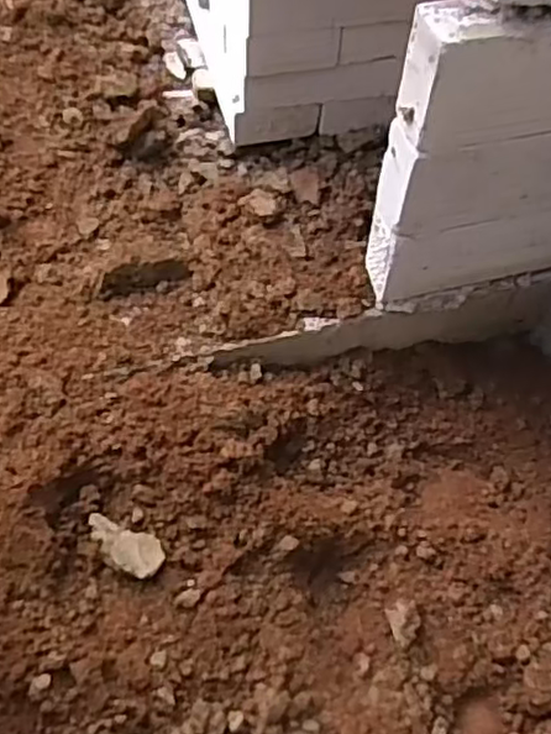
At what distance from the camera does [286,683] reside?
1.182 metres

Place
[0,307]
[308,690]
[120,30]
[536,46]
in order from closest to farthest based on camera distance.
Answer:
[536,46]
[308,690]
[0,307]
[120,30]

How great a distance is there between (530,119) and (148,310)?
70.8 cm

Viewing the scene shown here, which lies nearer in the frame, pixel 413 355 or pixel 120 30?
pixel 413 355

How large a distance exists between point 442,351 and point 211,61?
773mm

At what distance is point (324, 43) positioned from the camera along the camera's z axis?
134.9cm

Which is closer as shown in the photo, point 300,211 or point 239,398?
point 239,398

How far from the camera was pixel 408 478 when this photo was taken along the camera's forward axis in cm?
142.5

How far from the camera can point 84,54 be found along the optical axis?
1596mm

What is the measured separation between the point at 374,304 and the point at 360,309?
0.029 metres

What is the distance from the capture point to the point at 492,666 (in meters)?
1.241

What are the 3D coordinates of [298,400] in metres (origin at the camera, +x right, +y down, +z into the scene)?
(0.042, 0.056, 1.368)

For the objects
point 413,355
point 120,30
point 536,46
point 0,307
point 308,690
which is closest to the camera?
point 536,46

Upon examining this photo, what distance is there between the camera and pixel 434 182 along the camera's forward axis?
112.6 cm

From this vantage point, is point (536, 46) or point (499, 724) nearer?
point (536, 46)

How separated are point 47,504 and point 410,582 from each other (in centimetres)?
59.4

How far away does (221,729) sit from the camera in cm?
113.2

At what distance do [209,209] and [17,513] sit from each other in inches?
25.16

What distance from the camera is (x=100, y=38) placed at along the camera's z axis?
1624 millimetres

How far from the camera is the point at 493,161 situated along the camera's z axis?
112.8cm

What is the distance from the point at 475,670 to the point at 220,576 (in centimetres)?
42.7

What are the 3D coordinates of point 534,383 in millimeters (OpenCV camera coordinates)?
(515, 30, 1514)

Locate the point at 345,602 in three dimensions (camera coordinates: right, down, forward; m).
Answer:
(0.116, 0.377, 1.299)
